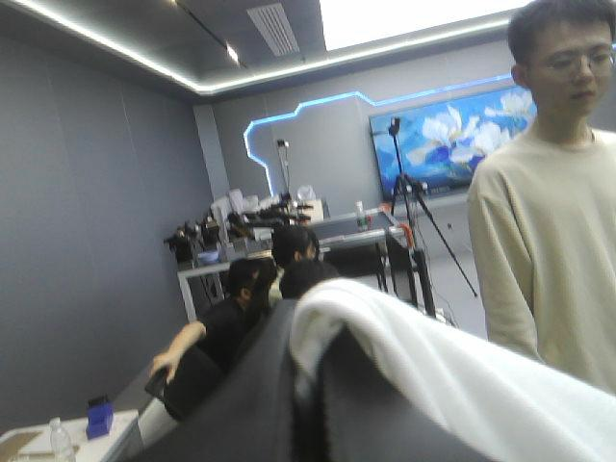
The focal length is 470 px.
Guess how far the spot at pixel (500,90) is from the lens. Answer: The spot at pixel (500,90) sits about 4.689 meters away.
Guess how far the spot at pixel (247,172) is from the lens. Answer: The spot at pixel (247,172) sits about 5.868 meters away.
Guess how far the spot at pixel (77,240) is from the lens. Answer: The spot at pixel (77,240) sits about 3.114 meters away.
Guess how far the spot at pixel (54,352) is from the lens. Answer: The spot at pixel (54,352) sits about 2.707 meters away.
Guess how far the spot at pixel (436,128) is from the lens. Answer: The spot at pixel (436,128) sits about 4.917 meters away.
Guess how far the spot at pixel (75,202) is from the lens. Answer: The spot at pixel (75,202) sits about 3.174 meters away.
